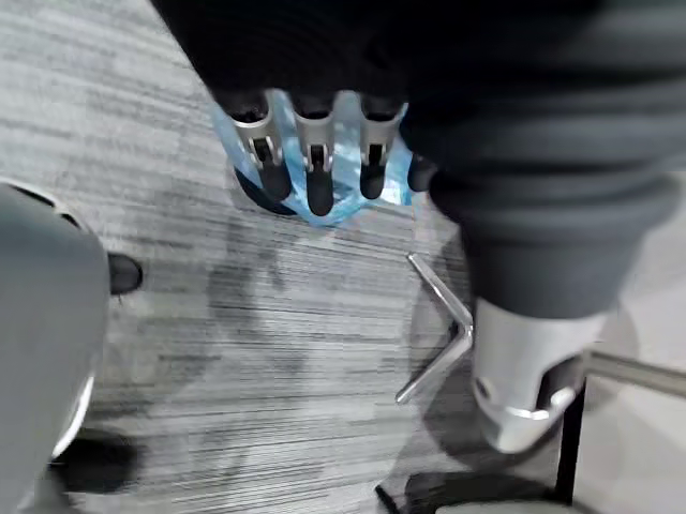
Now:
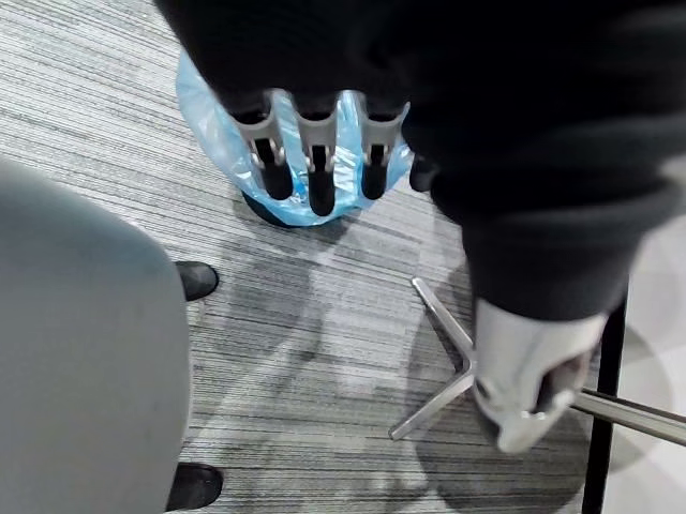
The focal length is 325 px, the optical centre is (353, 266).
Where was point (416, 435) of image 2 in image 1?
[419, 398]
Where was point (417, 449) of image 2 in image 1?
[420, 410]
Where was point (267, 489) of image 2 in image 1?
[291, 461]
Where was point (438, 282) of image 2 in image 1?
[433, 256]
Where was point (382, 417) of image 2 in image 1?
[388, 385]
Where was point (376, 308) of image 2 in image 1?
[377, 286]
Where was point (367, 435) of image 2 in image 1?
[376, 402]
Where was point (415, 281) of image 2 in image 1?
[411, 257]
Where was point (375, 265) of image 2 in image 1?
[374, 244]
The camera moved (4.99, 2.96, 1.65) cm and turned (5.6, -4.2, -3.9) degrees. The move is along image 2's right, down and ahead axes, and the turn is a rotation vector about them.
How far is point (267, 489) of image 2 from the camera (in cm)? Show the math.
In image 1: (291, 461)
Lens distortion: small
Without the rotation = (291, 461) rotated by (-5.6, 4.2, 3.9) degrees = (297, 500)
Shift in x = 297 − 267 = 30 px
Pixels from centre = 297 − 353 = -56 px
Depth = (focal length × move right − pixels from centre × move ahead) ÷ shift = (325 × 4.99 − (-56) × 1.65) ÷ 30 = (1621.75 − (-92.4)) ÷ 30 = 1714.15 ÷ 30 = 57.1 cm
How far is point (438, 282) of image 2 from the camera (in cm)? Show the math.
In image 1: (433, 256)
Lens distortion: small
Without the rotation = (433, 256) rotated by (-5.6, 4.2, 3.9) degrees = (458, 294)
Shift in x = 458 − 438 = 20 px
Pixels from centre = 458 − 353 = 105 px
Depth = (focal length × move right − pixels from centre × move ahead) ÷ shift = (325 × 4.99 − 105 × 1.65) ÷ 20 = (1621.75 − 173.25) ÷ 20 = 1448.5 ÷ 20 = 72.4 cm
